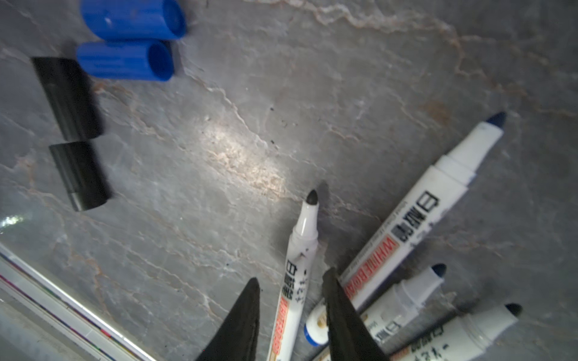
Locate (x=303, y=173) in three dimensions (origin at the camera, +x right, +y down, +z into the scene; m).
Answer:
(0.005, 0.000, 0.092)

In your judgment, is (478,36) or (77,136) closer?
(478,36)

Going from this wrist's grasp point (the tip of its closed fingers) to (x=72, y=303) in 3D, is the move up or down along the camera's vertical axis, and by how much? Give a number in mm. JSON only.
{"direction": "down", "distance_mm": 52}

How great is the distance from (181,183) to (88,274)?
0.119 meters

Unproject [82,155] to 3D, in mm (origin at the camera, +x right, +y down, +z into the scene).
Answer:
(-111, -9, 107)

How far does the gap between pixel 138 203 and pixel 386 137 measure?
0.441 ft

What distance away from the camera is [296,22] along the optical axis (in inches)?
2.92

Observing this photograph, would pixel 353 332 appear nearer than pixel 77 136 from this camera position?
Yes

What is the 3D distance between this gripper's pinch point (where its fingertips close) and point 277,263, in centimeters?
1.9

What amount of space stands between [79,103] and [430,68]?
0.152 m

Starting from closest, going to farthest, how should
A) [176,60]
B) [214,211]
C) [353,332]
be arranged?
1. [353,332]
2. [176,60]
3. [214,211]

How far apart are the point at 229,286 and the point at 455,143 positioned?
5.27 inches

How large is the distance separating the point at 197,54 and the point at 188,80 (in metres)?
0.011

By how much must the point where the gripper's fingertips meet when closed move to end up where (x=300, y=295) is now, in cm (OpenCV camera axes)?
(0.5, 0.5, 0.4)

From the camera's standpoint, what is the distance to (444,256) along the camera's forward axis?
9.2 centimetres

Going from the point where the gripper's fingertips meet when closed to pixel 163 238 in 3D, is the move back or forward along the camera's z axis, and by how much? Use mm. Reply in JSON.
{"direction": "forward", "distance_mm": 27}

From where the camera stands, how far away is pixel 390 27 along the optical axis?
6.9 cm

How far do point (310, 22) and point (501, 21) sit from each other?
0.199 feet

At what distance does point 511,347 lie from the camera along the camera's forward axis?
10.0 centimetres

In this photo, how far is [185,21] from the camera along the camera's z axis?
0.266ft

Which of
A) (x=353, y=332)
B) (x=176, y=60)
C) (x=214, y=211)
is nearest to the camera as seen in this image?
(x=353, y=332)

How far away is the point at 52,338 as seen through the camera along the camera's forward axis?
0.628 feet

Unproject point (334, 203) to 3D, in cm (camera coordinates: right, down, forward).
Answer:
(1.9, 1.3, 9.3)

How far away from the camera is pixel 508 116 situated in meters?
0.071

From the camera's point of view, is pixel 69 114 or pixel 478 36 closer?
pixel 478 36

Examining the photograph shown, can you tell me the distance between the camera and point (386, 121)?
79mm

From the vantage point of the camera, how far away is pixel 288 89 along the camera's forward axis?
82 millimetres
